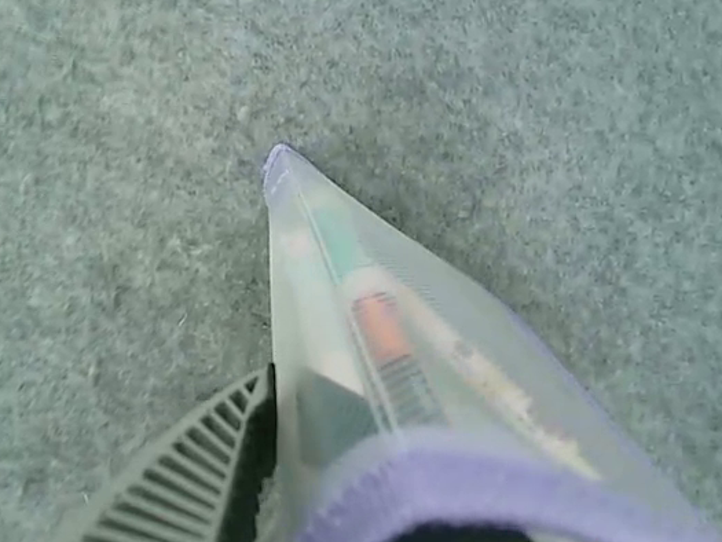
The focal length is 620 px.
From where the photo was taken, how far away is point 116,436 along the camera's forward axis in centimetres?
24.0

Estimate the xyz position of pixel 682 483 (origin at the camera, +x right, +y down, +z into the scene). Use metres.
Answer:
(0.181, 0.120, 0.359)

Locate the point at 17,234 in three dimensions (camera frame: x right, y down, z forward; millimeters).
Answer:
(-130, -14, 230)

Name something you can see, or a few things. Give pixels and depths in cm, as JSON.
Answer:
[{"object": "pouch", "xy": [442, 369], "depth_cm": 12.6}]

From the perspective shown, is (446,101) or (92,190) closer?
(92,190)

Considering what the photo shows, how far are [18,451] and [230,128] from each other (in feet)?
0.500

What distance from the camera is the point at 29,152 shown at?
233mm

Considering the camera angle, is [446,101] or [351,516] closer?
[351,516]

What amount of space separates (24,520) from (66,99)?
0.161 m

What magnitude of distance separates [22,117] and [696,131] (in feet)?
1.161

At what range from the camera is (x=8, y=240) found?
22.9 centimetres

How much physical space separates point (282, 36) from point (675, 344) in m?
0.271

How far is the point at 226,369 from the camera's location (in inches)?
10.18

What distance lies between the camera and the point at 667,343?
359mm

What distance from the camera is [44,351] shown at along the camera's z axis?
0.231 meters

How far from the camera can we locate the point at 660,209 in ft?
1.185

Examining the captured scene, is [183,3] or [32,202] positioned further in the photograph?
[183,3]

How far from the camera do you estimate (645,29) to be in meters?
0.363
